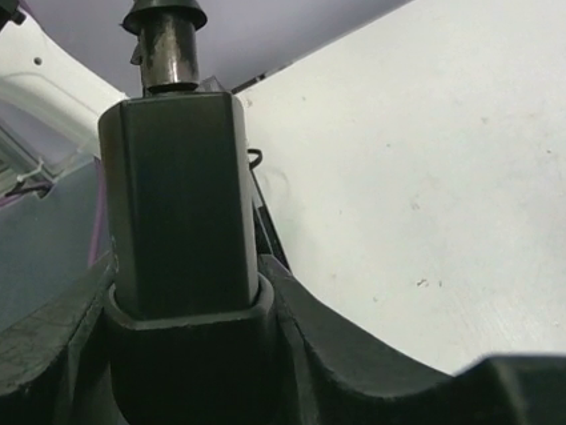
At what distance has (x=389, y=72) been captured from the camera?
27.88 inches

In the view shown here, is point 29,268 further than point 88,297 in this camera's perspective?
Yes

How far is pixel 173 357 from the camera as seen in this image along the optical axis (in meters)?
0.104

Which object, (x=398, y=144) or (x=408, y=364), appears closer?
(x=408, y=364)

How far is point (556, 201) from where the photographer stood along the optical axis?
55.1 cm

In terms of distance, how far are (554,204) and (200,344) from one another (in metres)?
0.514

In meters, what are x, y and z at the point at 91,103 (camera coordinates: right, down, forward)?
(-0.162, -0.092, 0.469)

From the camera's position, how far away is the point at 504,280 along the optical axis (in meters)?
0.529

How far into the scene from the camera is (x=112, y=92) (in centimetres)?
48.4

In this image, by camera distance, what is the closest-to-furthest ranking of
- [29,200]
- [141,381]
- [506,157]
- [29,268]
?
[141,381] < [506,157] < [29,268] < [29,200]

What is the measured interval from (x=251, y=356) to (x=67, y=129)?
423 millimetres

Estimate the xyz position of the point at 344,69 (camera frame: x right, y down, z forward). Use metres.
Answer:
(0.075, -0.179, 0.738)

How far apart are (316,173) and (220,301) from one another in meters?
0.565

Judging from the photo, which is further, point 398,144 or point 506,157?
point 398,144

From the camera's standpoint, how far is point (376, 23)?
763 mm

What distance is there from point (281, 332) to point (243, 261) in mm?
15

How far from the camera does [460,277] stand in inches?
21.39

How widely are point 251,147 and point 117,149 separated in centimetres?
62.6

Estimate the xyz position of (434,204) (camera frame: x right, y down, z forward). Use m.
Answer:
(0.146, -0.008, 0.592)

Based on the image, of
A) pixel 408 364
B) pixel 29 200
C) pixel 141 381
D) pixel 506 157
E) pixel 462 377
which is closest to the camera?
pixel 462 377

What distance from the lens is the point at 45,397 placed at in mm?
66

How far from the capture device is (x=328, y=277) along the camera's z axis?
589 millimetres

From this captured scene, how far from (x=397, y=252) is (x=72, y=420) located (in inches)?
20.35
